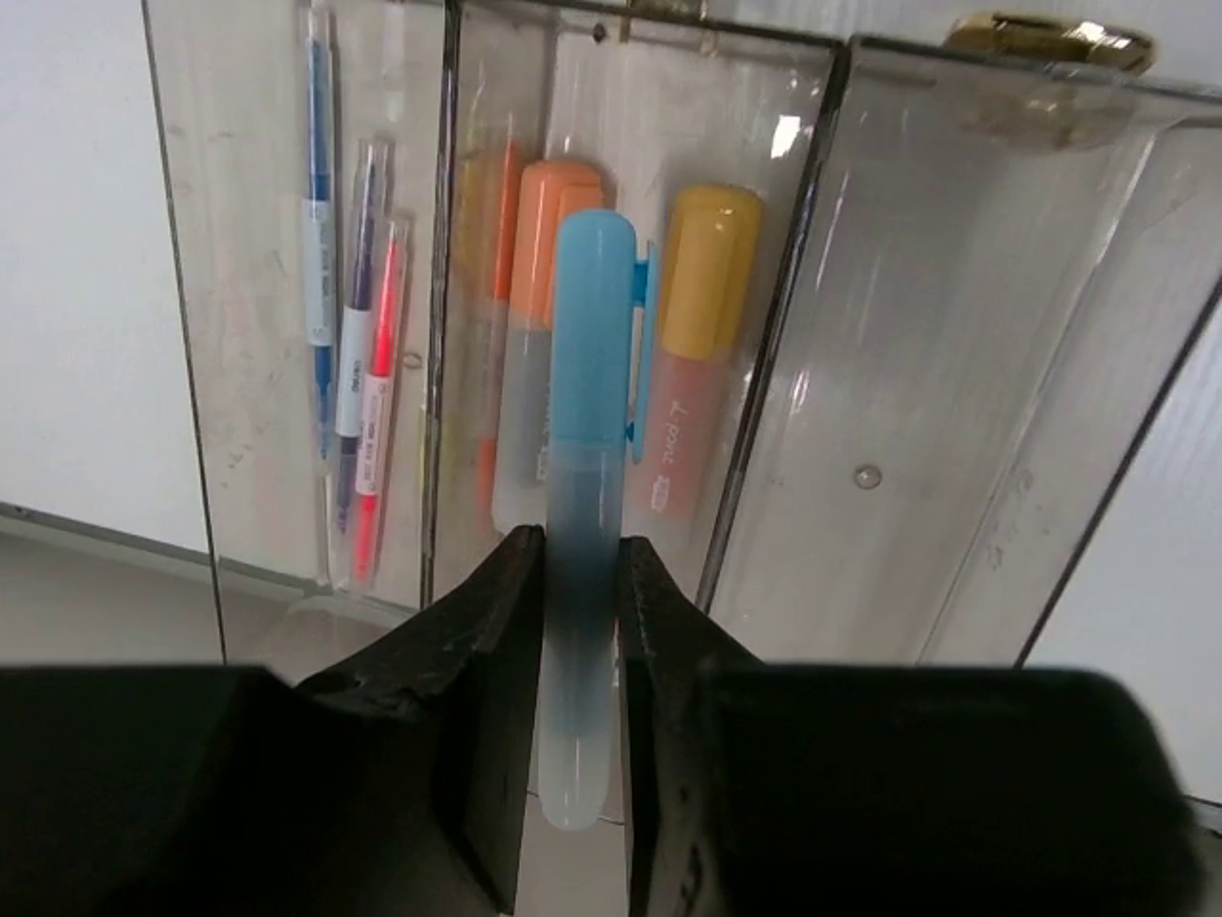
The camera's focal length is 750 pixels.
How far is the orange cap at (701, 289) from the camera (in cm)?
20.1
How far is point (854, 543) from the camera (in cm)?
24.6
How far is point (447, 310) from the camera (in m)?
0.247
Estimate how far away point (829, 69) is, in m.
0.191
